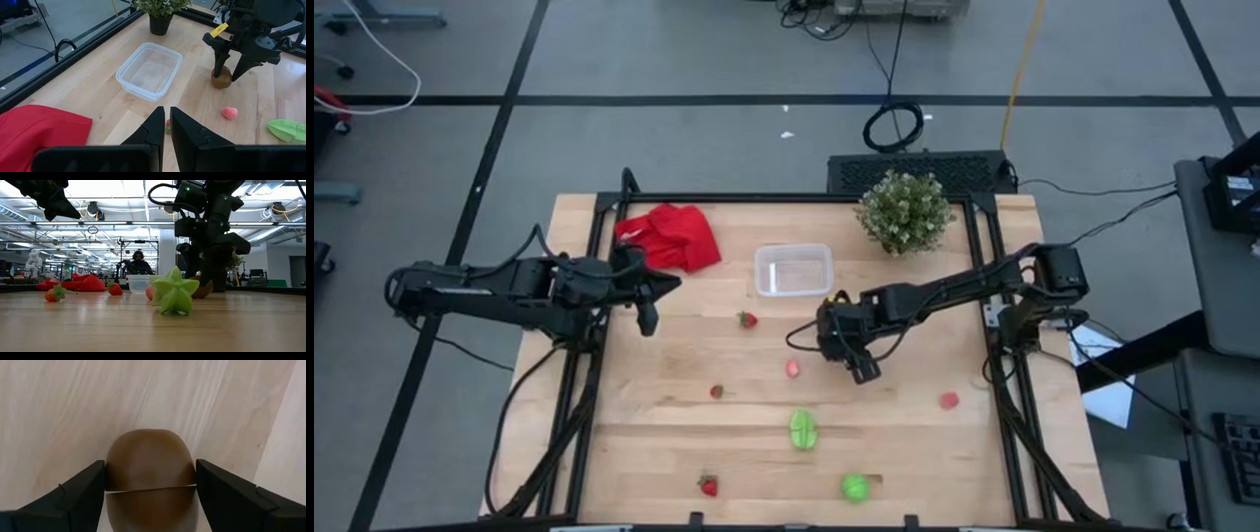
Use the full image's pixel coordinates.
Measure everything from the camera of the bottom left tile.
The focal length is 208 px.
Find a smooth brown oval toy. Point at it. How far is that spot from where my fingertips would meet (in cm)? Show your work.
Where the fingertips would meet: at (148, 468), depth ≈ 10.9 cm
Smooth brown oval toy: at (149, 484), depth ≈ 8.6 cm
Ahead = object depth - fingertip depth = 8.6 - 10.9 = -2.3 cm
Right of the fingertips ≈ -0.2 cm
Down from the fingertips ≈ 0.2 cm
Straight-line distance = sqrt(ahead^2 + right^2 + down^2) = sqrt((-2.3)^2 + (-0.2)^2 + 0.2^2) = 2.3 cm
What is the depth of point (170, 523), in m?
0.084
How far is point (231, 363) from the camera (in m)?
0.105
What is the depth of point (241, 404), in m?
0.109
